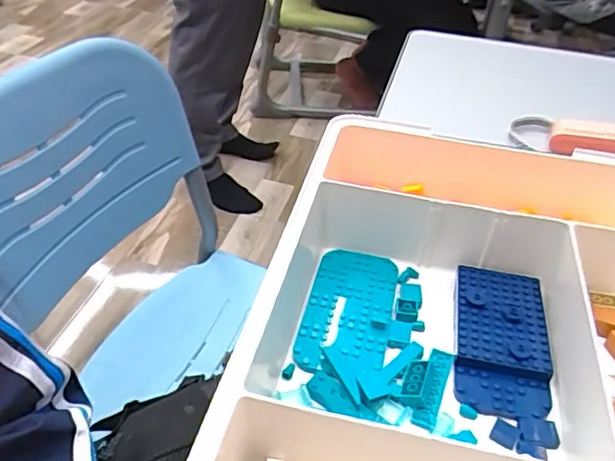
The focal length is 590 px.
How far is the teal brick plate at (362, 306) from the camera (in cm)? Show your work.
Edge pixels: (338, 249), (314, 372)
Physical size: about 9.4 cm
Apparent size = sqrt((338 - 314)^2 + (372 - 249)^2) = 125 px
Distance from the camera = focal length * physical size / apparent size = 590 * 9.4 / 125 = 44.4 cm
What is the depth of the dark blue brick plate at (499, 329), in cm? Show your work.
Edge pixels: (504, 272), (504, 371)
Physical size: about 7.2 cm
Apparent size = 371 - 272 = 99 px
Distance from the camera = focal length * physical size / apparent size = 590 * 7.2 / 99 = 42.9 cm
